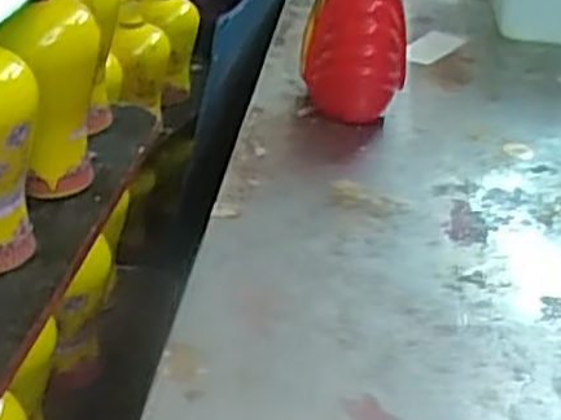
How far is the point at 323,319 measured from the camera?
591mm

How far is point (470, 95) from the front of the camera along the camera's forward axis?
2.941ft

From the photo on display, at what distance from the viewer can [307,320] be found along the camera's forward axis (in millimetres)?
590

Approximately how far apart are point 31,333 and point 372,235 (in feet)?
0.84

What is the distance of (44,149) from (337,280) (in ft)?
1.08

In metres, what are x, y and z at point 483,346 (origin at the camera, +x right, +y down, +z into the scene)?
(0.127, 0.085, 0.572)

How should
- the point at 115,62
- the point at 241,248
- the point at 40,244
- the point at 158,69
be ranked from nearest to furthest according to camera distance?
the point at 241,248
the point at 40,244
the point at 115,62
the point at 158,69

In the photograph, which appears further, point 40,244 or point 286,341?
point 40,244

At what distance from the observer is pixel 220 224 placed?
0.68 m

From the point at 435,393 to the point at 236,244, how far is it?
0.20m

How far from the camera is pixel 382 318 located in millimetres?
592

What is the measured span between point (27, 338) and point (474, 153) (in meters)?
0.40

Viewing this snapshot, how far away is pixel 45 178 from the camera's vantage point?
0.81 meters

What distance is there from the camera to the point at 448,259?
65.1 centimetres

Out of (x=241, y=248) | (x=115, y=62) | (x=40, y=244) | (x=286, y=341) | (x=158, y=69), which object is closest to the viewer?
(x=286, y=341)

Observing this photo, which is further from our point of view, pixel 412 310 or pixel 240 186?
pixel 240 186

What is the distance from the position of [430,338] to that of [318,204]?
0.562 feet

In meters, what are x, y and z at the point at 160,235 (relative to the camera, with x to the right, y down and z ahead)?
(-0.186, 0.039, 1.438)

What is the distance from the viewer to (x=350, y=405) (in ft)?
1.71

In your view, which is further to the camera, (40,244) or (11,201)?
(40,244)

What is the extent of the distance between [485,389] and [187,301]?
7.71 inches

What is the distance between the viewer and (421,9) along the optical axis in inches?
41.63

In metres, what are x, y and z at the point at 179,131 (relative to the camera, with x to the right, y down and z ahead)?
(-0.161, -0.126, 1.478)
